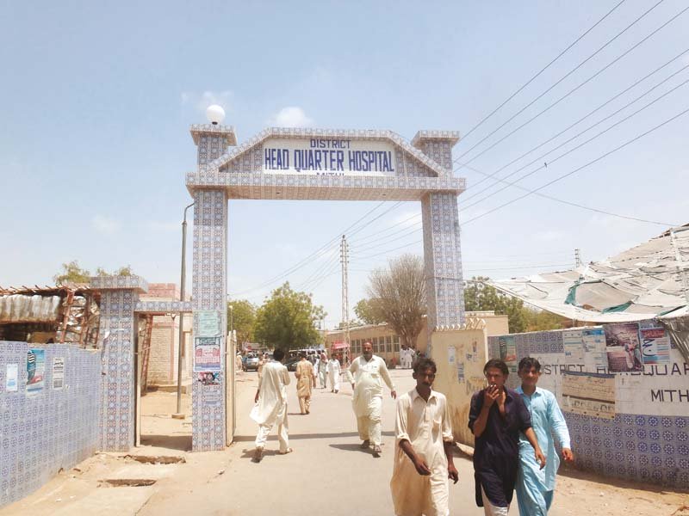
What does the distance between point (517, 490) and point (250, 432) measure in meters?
8.61

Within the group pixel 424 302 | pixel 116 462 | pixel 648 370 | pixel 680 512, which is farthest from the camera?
pixel 424 302

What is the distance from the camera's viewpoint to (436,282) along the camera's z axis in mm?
10508

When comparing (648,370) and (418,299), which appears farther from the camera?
(418,299)

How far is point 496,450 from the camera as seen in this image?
4363mm

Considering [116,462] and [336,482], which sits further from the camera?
[116,462]

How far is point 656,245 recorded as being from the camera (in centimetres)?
1127

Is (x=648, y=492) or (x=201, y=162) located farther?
(x=201, y=162)

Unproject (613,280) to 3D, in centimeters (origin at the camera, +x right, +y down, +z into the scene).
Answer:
(489, 41, 1016)

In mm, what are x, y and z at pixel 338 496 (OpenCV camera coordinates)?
(-66, 2818, 6602)

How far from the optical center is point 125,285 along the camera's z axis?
9719 millimetres

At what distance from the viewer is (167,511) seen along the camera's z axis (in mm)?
6234

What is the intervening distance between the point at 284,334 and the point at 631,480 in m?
40.6

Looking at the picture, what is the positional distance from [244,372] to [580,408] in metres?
38.3

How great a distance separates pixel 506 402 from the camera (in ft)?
14.7

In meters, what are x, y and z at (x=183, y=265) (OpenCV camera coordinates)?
(-5.19, 0.24, 18.00)

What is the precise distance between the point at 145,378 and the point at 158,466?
1169cm

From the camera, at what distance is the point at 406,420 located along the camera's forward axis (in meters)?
4.66

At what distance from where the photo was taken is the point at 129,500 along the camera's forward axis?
680 centimetres

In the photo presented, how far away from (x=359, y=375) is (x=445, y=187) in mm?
3900

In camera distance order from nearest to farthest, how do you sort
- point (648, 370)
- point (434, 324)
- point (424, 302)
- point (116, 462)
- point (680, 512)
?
point (680, 512), point (648, 370), point (116, 462), point (434, 324), point (424, 302)

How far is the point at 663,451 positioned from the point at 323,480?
4.15 metres

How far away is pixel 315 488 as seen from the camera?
23.1ft
